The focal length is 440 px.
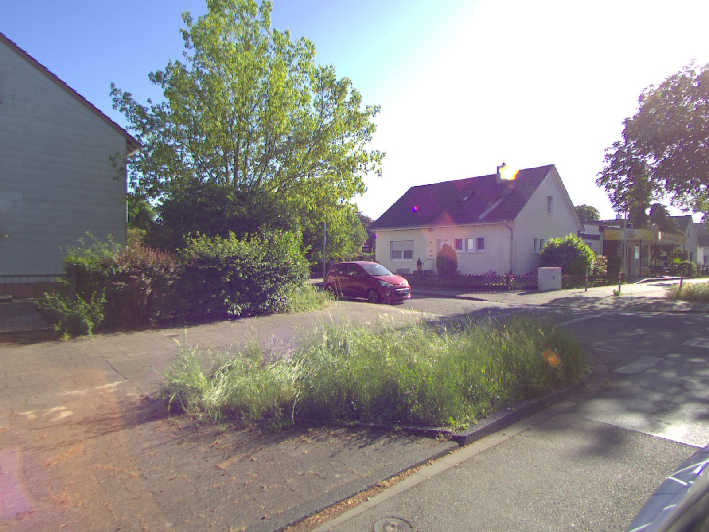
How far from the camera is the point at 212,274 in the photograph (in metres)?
9.57

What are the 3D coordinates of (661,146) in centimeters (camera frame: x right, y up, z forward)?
(1337, 502, 1993)

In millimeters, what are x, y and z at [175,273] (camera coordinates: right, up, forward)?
(-3683, -151, 8840)

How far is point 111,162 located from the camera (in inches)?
640

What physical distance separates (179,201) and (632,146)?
2036 cm

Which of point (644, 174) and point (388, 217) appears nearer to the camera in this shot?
point (644, 174)

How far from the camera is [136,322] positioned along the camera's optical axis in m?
8.37

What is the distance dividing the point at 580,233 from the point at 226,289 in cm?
2739

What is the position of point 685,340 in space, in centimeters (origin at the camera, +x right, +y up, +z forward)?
(632, -136, 881)

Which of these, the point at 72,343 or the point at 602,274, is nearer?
the point at 72,343

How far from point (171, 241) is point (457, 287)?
14.1 metres

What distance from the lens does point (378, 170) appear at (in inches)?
569

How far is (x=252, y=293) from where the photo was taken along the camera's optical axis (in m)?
10.1

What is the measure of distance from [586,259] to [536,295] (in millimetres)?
6693

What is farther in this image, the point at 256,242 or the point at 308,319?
the point at 256,242

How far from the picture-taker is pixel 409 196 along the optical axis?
33.9 m

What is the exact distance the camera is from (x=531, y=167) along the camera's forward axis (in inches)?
1111

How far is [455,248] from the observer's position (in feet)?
89.9

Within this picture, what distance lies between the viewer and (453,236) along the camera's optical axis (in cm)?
2761

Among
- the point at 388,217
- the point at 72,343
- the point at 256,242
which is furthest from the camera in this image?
the point at 388,217

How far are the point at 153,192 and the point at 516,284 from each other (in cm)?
1636

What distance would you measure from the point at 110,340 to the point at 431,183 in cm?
2942

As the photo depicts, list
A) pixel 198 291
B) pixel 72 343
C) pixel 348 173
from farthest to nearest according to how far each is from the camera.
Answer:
pixel 348 173 → pixel 198 291 → pixel 72 343
